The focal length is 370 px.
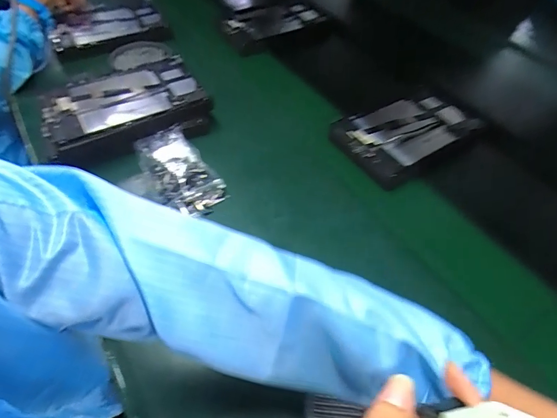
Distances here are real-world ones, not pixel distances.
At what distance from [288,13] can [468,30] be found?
0.51 meters

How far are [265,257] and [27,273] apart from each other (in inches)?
5.50

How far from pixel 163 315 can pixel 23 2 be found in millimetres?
754

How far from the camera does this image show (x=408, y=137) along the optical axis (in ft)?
2.07

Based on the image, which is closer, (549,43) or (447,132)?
(447,132)

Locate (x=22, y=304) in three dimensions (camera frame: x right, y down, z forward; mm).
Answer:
(-147, 55, 210)

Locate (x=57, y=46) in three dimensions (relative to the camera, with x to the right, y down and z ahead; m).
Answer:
(-0.465, -0.342, 0.769)

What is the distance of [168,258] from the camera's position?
230 millimetres

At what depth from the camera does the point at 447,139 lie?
2.055 feet

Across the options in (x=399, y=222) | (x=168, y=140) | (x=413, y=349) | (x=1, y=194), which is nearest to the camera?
(x=1, y=194)

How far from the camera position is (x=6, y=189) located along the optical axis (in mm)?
211

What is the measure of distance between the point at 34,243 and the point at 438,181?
1.865 ft

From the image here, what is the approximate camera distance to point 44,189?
0.744 feet

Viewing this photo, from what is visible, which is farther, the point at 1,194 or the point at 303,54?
the point at 303,54

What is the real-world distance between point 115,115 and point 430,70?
0.95 metres

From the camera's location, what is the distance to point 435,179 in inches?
23.69

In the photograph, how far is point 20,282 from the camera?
20.3 cm

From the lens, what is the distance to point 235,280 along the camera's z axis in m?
0.23

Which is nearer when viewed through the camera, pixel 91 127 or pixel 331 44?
pixel 91 127

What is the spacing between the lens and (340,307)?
0.24 meters

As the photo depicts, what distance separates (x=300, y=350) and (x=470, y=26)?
108.1 centimetres

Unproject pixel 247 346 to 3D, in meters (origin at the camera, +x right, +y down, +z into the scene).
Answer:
(-0.021, 0.092, 0.246)

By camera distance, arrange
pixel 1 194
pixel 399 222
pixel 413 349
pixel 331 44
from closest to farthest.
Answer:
pixel 1 194 < pixel 413 349 < pixel 399 222 < pixel 331 44
